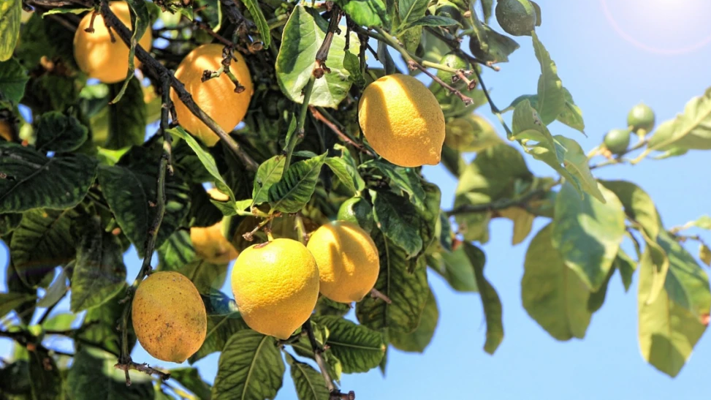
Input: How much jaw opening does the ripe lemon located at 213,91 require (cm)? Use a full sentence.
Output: A grasp on the ripe lemon located at 213,91 requires a jaw opening of about 6.8cm.
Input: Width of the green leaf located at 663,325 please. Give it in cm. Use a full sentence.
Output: A grasp on the green leaf located at 663,325 requires a jaw opening of about 5.6cm.
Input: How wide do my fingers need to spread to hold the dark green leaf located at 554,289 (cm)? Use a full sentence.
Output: From the image, the width of the dark green leaf located at 554,289 is estimated at 6.1cm.
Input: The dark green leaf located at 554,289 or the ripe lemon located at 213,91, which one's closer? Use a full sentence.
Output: Looking at the ripe lemon located at 213,91 and the dark green leaf located at 554,289, what sits nearer the lens is the ripe lemon.
